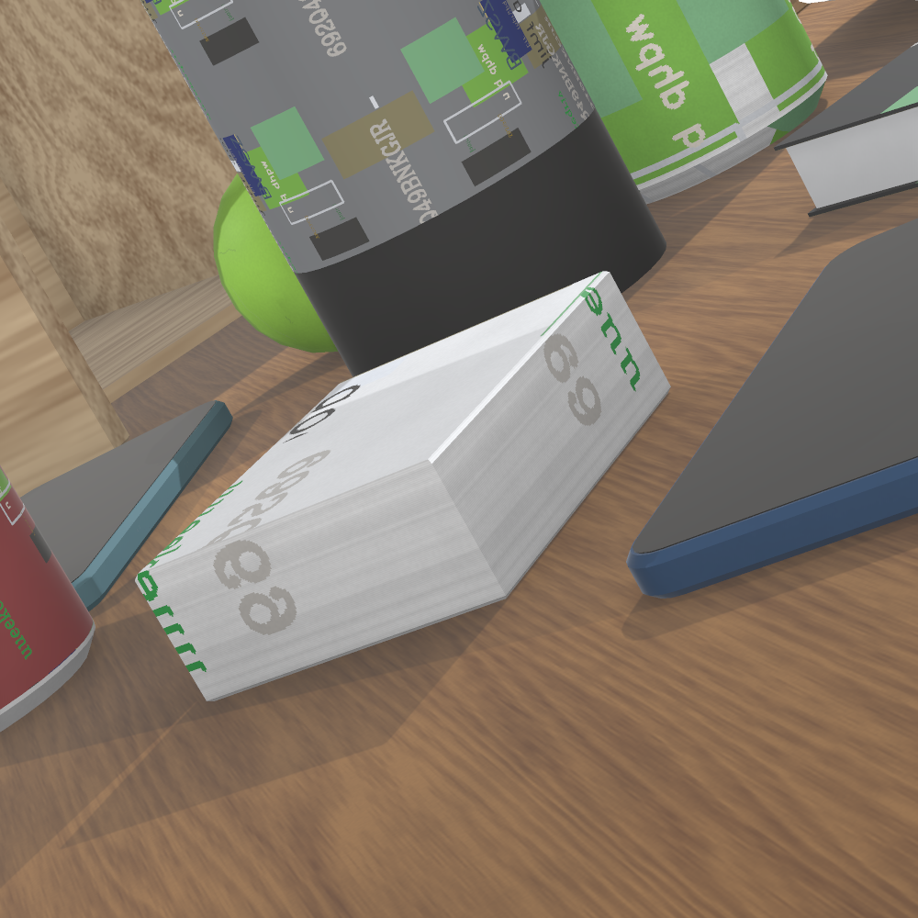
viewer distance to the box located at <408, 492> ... 0.45 m
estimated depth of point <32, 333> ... 0.79 m
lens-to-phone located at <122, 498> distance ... 0.68 m
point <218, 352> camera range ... 0.90 m
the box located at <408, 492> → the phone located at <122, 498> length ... 0.25 m
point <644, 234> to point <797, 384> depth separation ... 0.20 m
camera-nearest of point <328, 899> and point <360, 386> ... Point <328, 899>
